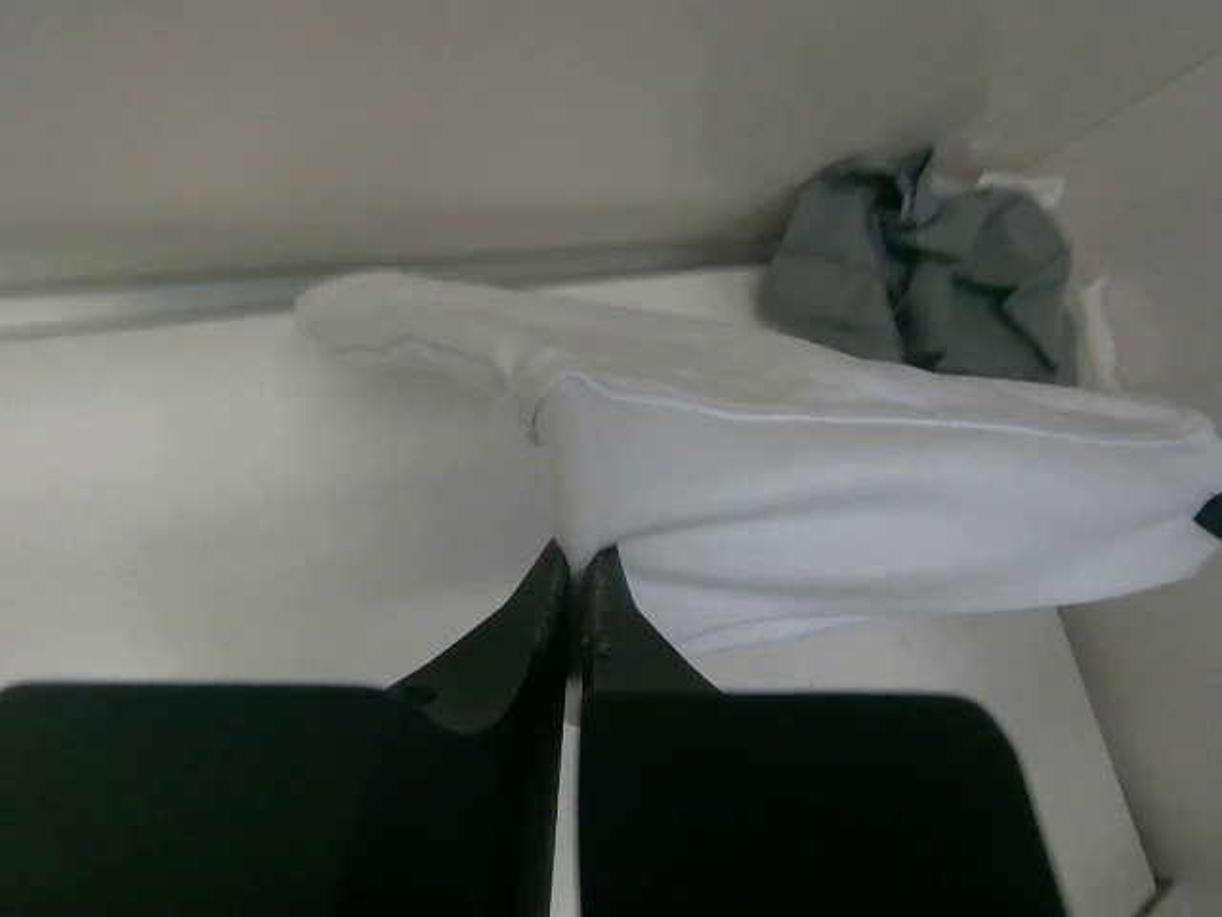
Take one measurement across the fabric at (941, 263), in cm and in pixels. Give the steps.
Actual size ≈ 23.6 cm
Opposite edges: (786, 234), (1063, 286)
Size in pixels = sqrt((1063 - 786)^2 + (286 - 234)^2) = 282 px
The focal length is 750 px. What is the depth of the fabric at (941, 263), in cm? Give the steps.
Depth = focal length * actual size / size in pixels = 750 * 23.6 / 282 = 62.8 cm
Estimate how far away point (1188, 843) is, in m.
0.741
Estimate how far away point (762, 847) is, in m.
0.030
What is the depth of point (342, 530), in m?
0.455
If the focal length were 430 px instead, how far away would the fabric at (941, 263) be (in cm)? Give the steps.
Depth = focal length * actual size / size in pixels = 430 * 23.6 / 282 = 36.0 cm
